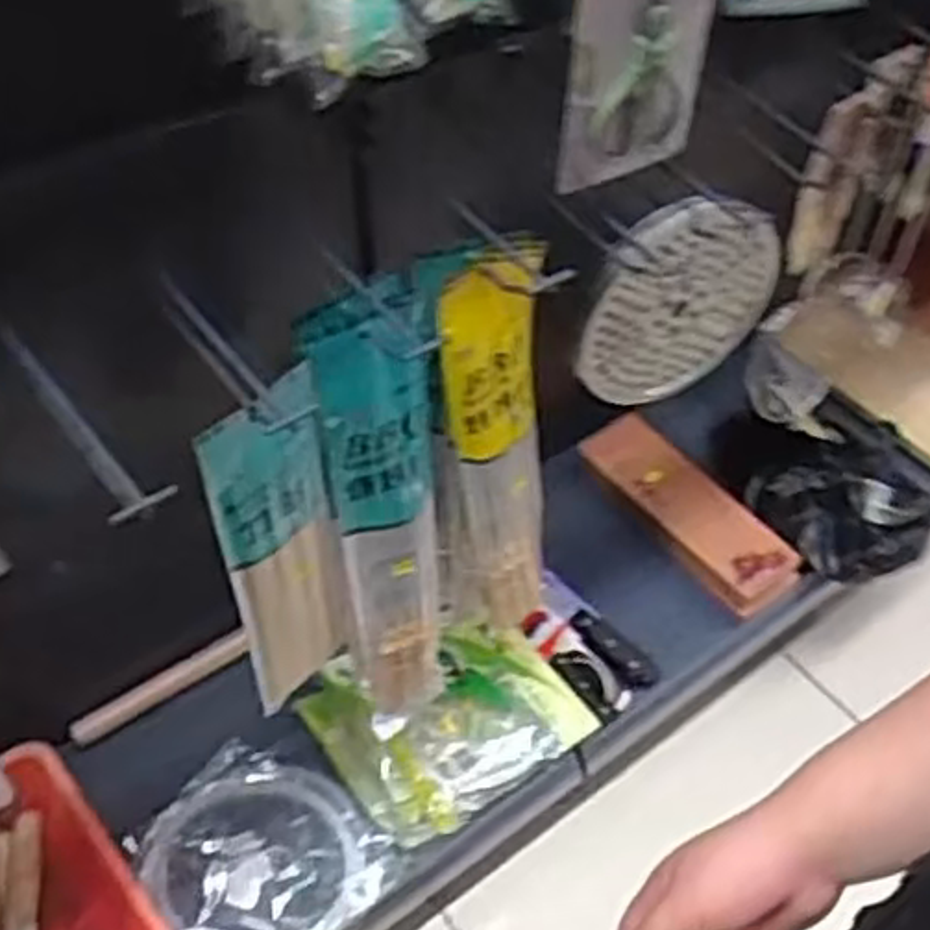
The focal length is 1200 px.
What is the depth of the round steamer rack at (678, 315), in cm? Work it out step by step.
Opposite edges: (678, 201), (678, 395)
True size ≈ 18.2 cm
Size in pixels = 395 - 201 = 194 px
Distance from the camera = focal length · true size / size in pixels = 1200 · 18.2 / 194 = 112.6 cm
